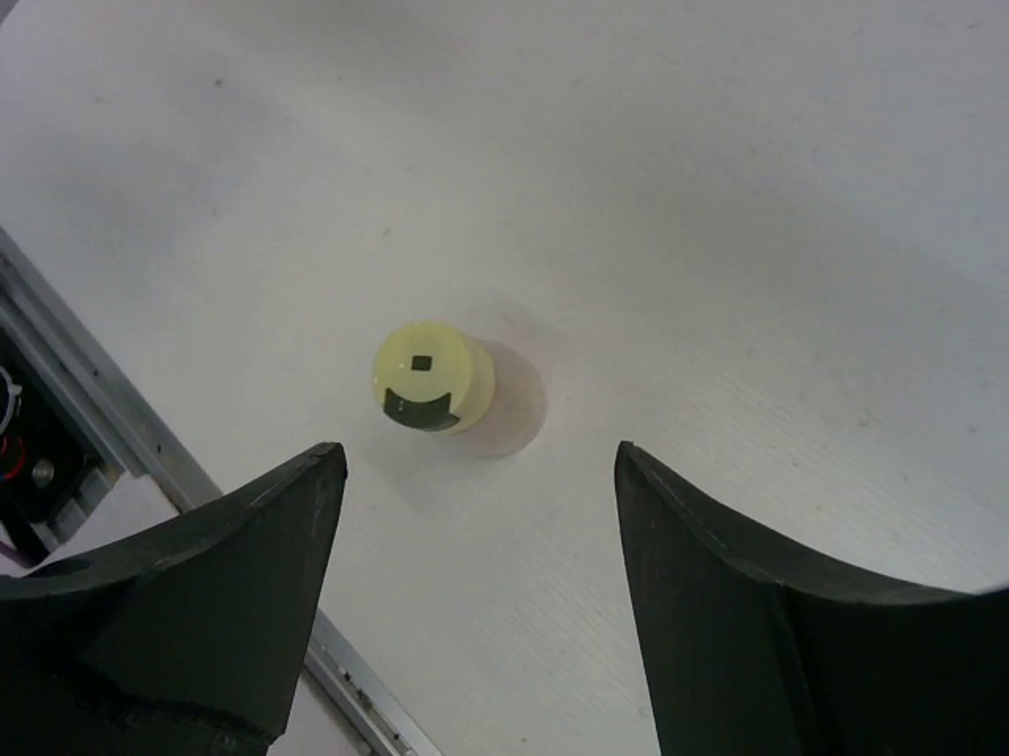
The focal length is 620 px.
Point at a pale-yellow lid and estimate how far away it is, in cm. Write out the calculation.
Pixel: (432, 374)
Edges: (372, 377), (494, 377)
Apparent span = 494 - 372 = 122 px
Actual span ~ 5.4 cm
Depth = focal length * actual span / apparent span = 620 * 5.4 / 122 = 27.4 cm
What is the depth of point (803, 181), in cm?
33.2
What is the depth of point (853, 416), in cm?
30.9
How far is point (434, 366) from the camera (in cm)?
26.4
